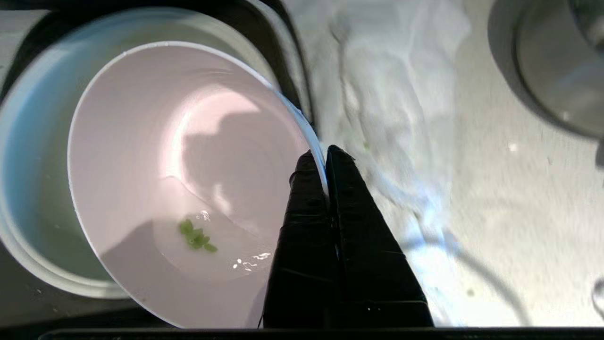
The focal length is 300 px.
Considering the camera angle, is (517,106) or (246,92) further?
(517,106)

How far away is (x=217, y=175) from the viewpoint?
0.187m

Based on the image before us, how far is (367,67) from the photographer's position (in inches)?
14.54

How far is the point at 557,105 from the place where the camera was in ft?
1.122

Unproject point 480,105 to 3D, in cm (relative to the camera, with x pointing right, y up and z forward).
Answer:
(22.3, 8.4, 38.1)

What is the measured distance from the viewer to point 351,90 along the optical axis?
1.223 ft

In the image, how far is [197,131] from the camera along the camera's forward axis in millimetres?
184

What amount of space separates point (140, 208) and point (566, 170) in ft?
1.490

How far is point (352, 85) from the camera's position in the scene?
373 mm

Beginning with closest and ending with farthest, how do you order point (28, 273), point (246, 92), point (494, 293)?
point (246, 92) < point (28, 273) < point (494, 293)

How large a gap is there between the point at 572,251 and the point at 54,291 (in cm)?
51.1

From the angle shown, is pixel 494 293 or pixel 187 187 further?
pixel 494 293

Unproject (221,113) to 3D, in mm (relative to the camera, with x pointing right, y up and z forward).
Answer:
(-48, 34, 176)

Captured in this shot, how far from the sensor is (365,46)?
36.9cm

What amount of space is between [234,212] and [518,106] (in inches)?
15.06

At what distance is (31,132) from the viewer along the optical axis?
0.803 ft

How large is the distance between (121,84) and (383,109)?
0.946 ft

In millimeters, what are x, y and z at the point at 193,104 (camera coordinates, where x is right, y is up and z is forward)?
(-65, 40, 178)

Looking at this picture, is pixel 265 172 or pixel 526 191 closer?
pixel 265 172

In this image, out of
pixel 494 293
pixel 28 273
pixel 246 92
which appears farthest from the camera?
pixel 494 293

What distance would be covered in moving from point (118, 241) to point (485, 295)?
36.5 centimetres

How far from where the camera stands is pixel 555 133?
0.370 meters

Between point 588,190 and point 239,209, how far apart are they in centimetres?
41.6
